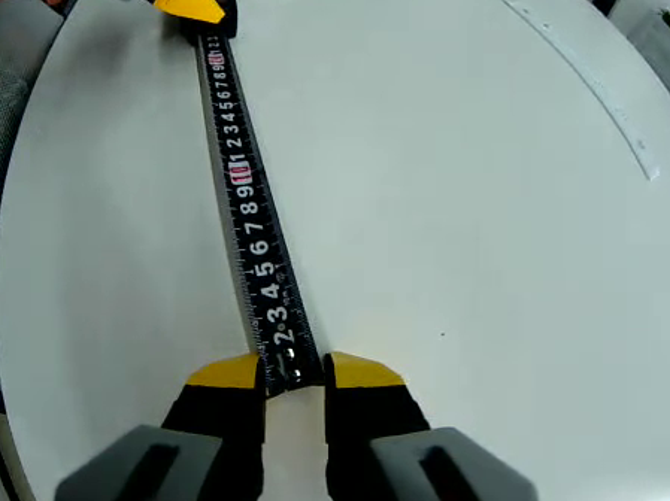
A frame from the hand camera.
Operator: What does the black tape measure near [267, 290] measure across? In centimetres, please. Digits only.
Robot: 2.3
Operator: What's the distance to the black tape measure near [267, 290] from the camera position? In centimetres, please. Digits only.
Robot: 12.3
